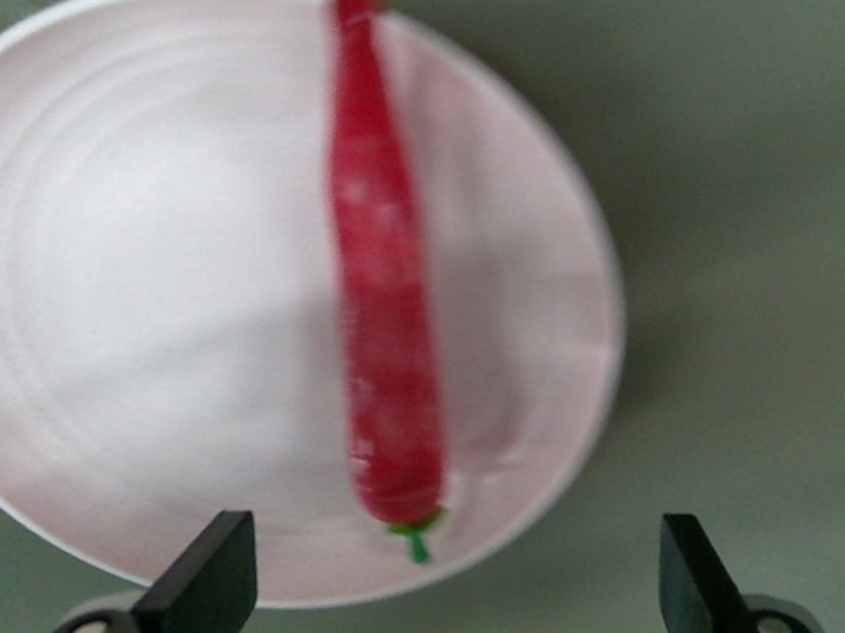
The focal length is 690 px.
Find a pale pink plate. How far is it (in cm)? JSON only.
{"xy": [145, 280], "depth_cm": 20.3}
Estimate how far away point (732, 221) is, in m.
0.214
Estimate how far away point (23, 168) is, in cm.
18.3
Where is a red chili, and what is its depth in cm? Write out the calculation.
Position in the image: (386, 280)
Opposite edges: (338, 279), (424, 272)
Size in the image = √((424 - 338)² + (279 - 272)²) = 86 px
True size ≈ 2.3 cm
Distance = focal length · true size / size in the image = 690 · 2.3 / 86 = 18.5 cm
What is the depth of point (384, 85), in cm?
15.9
